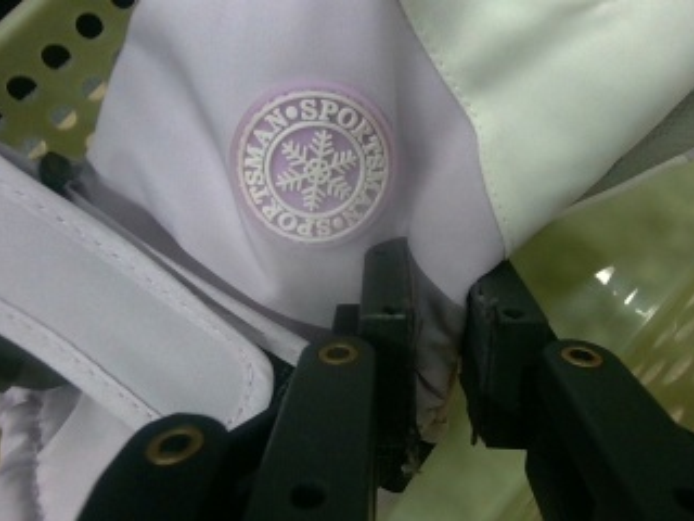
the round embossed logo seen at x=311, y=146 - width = 0.029 meters
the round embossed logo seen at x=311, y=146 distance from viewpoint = 0.088 meters
